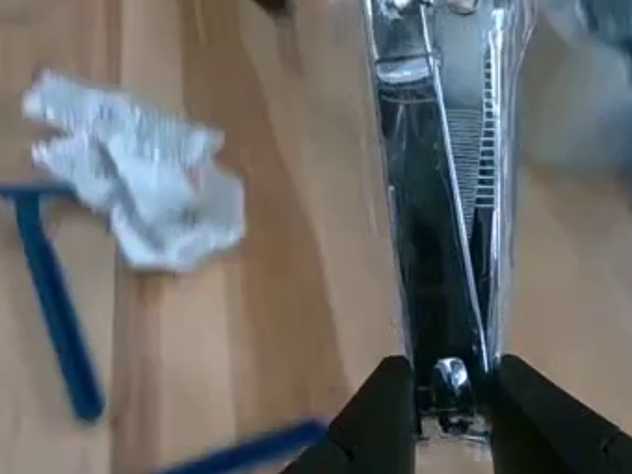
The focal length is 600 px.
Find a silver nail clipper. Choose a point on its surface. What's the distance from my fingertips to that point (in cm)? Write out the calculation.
Where the fingertips would meet: pixel (458, 377), depth: about 10.9 cm
Silver nail clipper: pixel (445, 17), depth: about 8.8 cm
Forward = object depth - fingertip depth = 8.8 - 10.9 = -2.1 cm
Right of the fingertips: about -0.4 cm
Down from the fingertips: about -5.6 cm
Straight-line distance = sqrt(forward^2 + right^2 + down^2) = sqrt((-2.1)^2 + (-0.4)^2 + (-5.6)^2) = 6.0 cm
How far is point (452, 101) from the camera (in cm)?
9.0
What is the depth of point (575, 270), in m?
0.296
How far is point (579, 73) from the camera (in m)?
0.283
